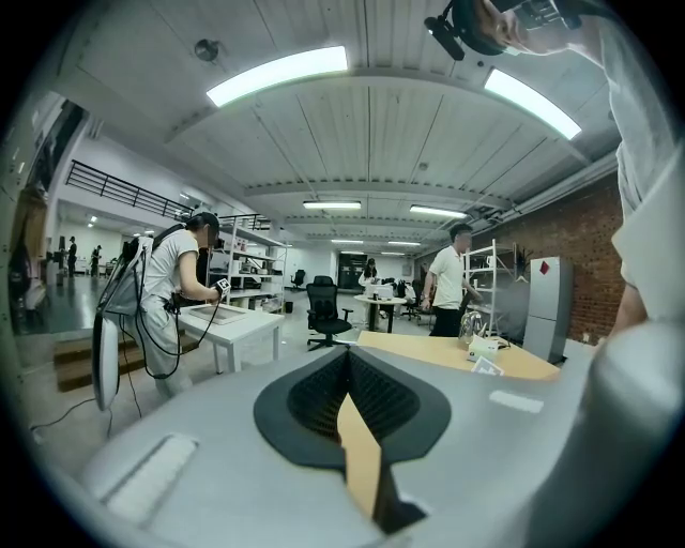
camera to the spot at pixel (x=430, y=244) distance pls 4.91 meters
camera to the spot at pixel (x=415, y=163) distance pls 2.08 meters
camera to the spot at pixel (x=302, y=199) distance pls 3.60 meters
